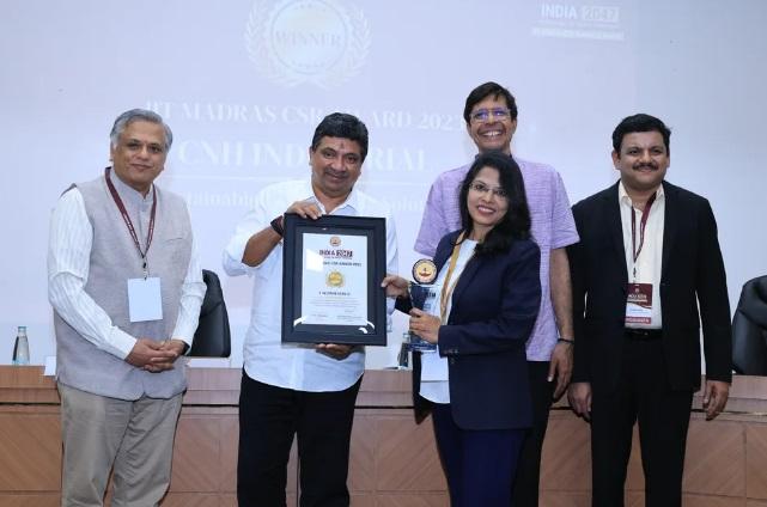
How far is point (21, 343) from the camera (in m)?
3.611
